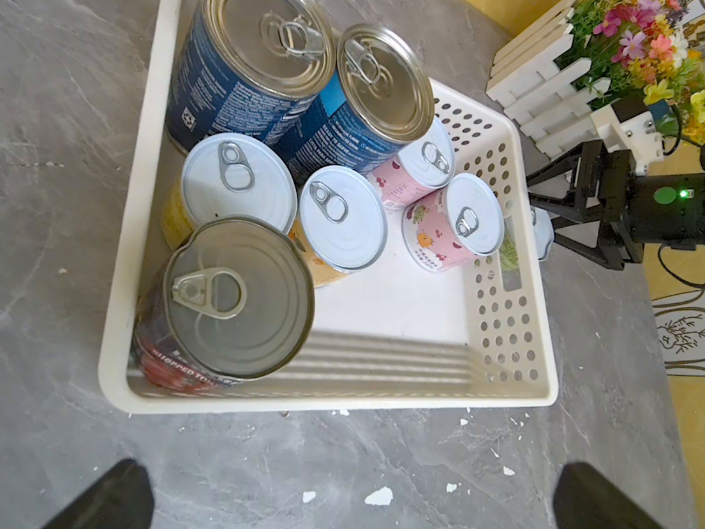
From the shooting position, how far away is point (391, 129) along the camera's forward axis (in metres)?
0.288

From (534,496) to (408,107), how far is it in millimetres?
379

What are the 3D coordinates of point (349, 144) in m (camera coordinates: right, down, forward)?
(-0.002, -0.079, 0.294)

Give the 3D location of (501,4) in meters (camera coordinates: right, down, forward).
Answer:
(0.229, -0.375, 0.643)

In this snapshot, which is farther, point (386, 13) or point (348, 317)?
point (386, 13)

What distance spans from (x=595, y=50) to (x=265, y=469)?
534 millimetres

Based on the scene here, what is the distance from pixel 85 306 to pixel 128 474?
198 mm

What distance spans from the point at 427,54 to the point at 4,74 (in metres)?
0.427

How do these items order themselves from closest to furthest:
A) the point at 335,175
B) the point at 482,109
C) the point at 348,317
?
the point at 335,175 < the point at 348,317 < the point at 482,109

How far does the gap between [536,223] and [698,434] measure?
50.7cm

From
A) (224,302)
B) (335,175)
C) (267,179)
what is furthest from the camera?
(335,175)

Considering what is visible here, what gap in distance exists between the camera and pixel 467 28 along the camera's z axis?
592 mm

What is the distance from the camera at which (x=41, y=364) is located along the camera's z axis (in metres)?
0.242

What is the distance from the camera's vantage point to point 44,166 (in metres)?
0.263

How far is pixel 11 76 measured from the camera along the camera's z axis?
263 millimetres

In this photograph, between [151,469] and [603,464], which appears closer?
[151,469]

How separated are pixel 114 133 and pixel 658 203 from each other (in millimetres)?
431

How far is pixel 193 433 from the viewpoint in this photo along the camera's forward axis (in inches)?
10.96

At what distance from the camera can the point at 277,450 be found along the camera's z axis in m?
0.307

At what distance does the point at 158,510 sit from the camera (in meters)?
0.260

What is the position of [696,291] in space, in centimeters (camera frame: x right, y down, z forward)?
(56.8, 4.1, 71.8)

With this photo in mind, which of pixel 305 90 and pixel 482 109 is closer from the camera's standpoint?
pixel 305 90

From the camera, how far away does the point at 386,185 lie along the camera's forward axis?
382 mm
